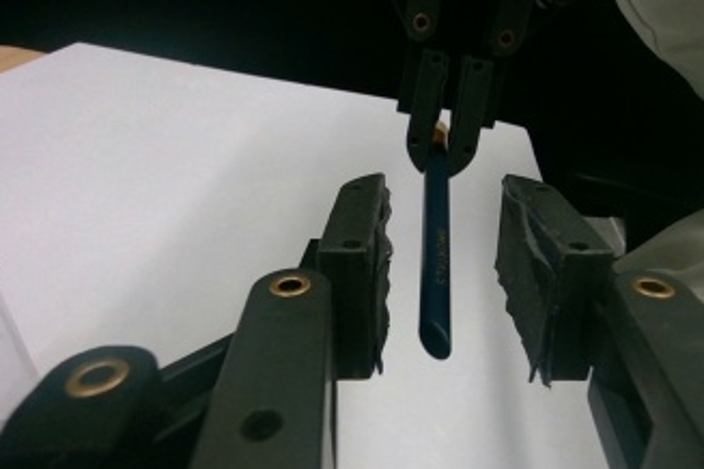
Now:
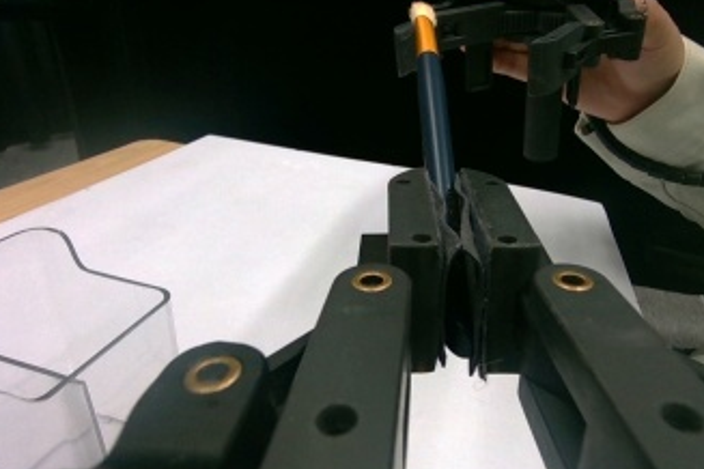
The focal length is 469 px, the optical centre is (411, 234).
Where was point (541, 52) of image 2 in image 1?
moved
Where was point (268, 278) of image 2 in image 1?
[157, 221]
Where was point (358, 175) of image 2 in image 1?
[267, 95]
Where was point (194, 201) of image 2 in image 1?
[60, 127]
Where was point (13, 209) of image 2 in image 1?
out of view
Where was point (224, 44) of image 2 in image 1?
out of view
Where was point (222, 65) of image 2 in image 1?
out of view
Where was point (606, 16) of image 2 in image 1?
out of view
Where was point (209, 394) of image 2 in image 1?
on the gripper
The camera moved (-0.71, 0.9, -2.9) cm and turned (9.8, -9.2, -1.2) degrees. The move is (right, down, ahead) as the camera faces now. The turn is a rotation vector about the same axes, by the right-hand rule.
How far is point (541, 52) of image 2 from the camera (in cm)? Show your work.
Same point in image 1: it moved, so can't triangulate
Depth: about 19.8 cm
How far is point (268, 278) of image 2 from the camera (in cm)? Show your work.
Same point in image 1: (157, 221)
Lens distortion: small
Corrected for the turn = (157, 221) rotated by (-9.8, 9.2, 1.2) degrees = (245, 296)
Disparity in x = 245 - 268 = -23 px
Pixels from centre = 245 - 411 = -166 px
Depth = (focal length * move right - pixels from centre * move ahead) / disparity = (469 * (-0.71) - (-166) * (-2.9)) / (-23) = (-332.99 - 481.4) / (-23) = -814.39 / (-23) = 35.4 cm
